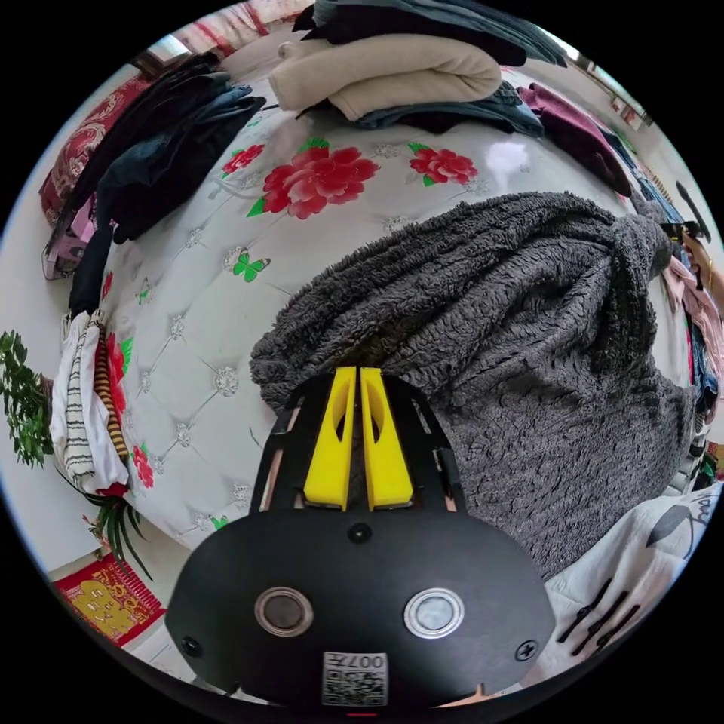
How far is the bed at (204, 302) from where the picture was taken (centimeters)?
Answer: 22.4cm
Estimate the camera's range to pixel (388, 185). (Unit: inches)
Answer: 7.8in
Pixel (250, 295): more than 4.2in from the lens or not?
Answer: yes
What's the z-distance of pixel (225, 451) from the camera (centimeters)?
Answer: 21.6cm
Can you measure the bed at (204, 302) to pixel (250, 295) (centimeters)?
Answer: 8.1cm
